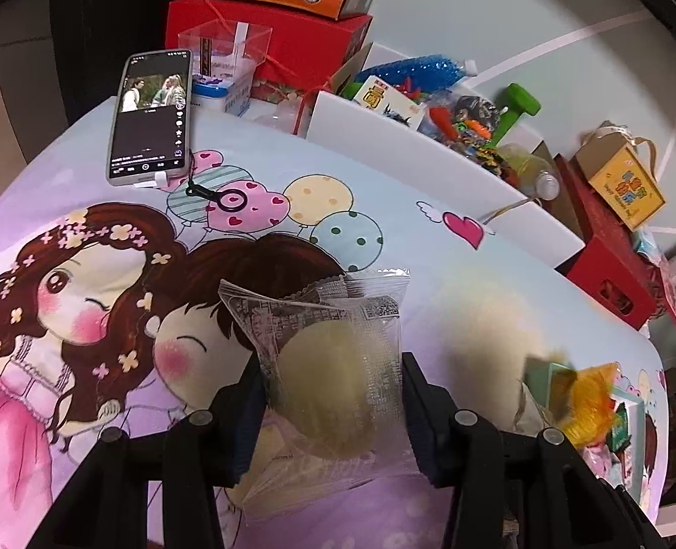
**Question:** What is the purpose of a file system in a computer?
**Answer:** A file system organises how data is stored, named and retrieved on a storage device.

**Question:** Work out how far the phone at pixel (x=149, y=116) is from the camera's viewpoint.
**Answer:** 22.1 cm

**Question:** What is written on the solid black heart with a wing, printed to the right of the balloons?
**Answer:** The winged heart is pink rather than black, and no writing is visible on it.

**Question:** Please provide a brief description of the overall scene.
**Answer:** A black two-fingered gripper is positioned around a clear plastic packet holding a round, pale item, above a surface decorated with cartoon figures and balloons. A mobile device with a lit screen lies at the upper left, while boxes and containers of assorted small items are arranged along the far edge and at the right.

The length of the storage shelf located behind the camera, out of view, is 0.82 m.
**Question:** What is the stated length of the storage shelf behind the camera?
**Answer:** 0.82 m

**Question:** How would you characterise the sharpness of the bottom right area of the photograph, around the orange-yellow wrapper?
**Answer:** Somewhat blurred

